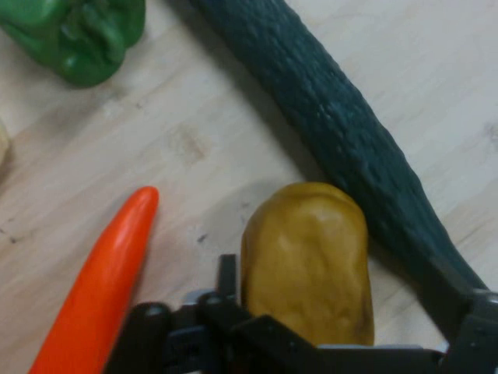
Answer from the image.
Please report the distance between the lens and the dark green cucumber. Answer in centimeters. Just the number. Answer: 20.6
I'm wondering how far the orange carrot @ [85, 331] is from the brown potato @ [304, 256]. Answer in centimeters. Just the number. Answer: 10.3
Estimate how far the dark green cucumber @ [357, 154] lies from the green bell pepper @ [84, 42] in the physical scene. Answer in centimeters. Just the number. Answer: 14.0
